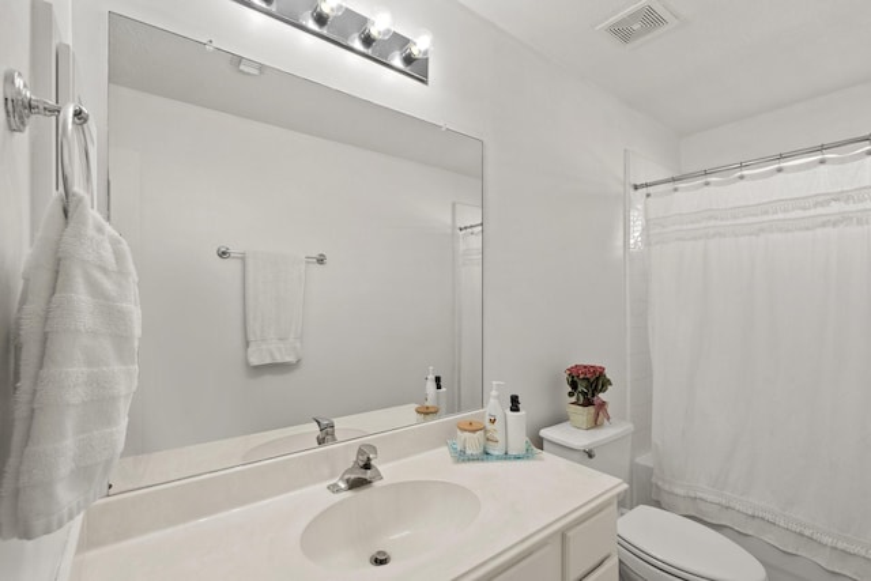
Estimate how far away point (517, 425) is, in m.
1.349
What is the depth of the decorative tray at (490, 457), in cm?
132.3
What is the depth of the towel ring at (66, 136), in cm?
40.8
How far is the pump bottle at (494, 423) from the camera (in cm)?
135.7
